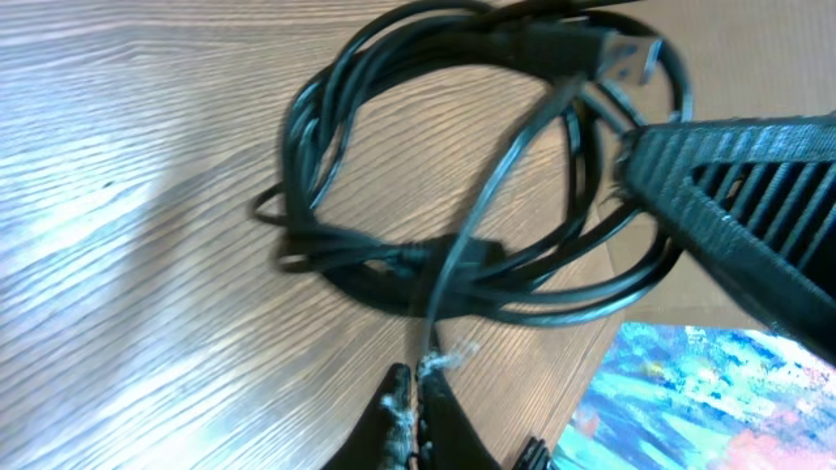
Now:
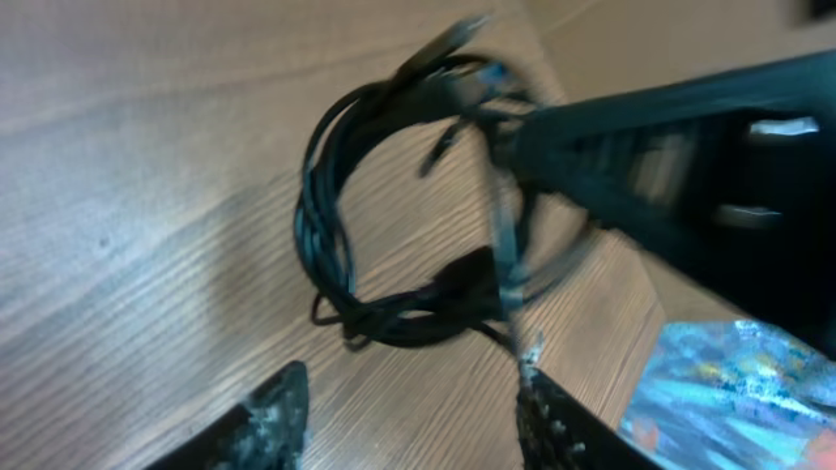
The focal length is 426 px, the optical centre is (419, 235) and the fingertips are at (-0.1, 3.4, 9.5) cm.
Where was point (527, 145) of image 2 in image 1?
[641, 161]
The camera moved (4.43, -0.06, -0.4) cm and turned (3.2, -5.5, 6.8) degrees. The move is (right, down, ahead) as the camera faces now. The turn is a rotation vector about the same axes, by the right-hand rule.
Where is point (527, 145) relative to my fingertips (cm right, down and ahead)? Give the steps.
Match in image 1: (641, 161)
Lens distortion: small
Without the rotation = (641, 161) rotated by (-3.2, 5.5, -6.8) degrees = (684, 152)
Disparity in x = 684 - 527 = 157 px
Pixels from centre = 684 - 419 = 265 px
Depth = (focal length * move right - pixels from centre * move ahead) / disparity = (426 * 4.43 - 265 * (-0.4)) / 157 = (1887.18 - (-106)) / 157 = 1993.18 / 157 = 12.7 cm
Right of the camera = (x - centre x) * depth / focal length = (527 - 419) * 12.7 / 426 = 3.2 cm
Down from the camera = (y - centre y) * depth / focal length = (145 - 235) * 12.7 / 426 = -2.7 cm
Offset = (right, down, depth) - fingertips = (3.2, -2.7, 12.7) - (-0.1, 3.4, 9.5) = (3.3, -6.1, 3.2) cm
If I closed now, would that point be between the fingertips? no
